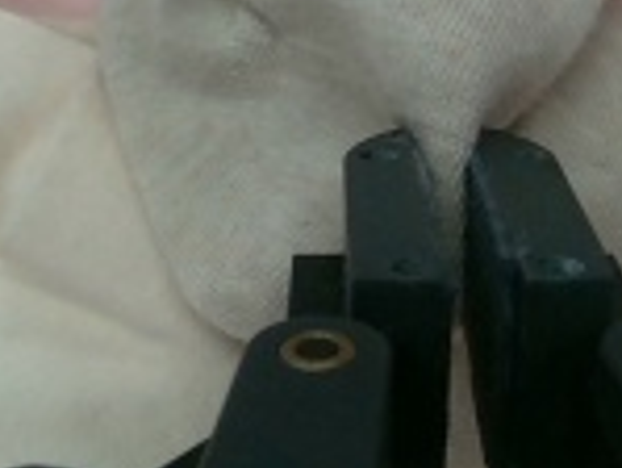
> Quick check: how far is the beige knit sock at (386, 14) from the point at (169, 139)?
A) 105mm
B) 63mm
C) 38mm
D) 23mm
C)
> Figure out the depth difference between the point at (73, 110) and the closer beige knit sock at (386, 14)
A) 193mm
B) 52mm
C) 101mm
D) 27mm
B)
> How far off is the point at (344, 10) from the point at (444, 319)?
A) 19mm
B) 35mm
C) 67mm
D) 10mm
B)
> Under 180mm from the camera, the point at (177, 252)?
A) Yes
B) No
A)
> How much distance separates the camera from the point at (169, 139)?
A) 234mm
B) 30mm
C) 118mm
D) 59mm
C)
